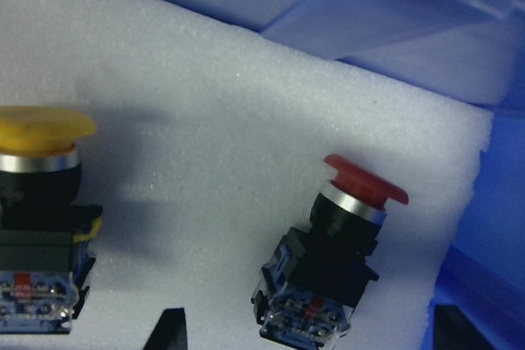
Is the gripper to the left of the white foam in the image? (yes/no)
no

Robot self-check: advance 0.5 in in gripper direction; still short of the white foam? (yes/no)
yes

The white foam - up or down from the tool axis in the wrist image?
up

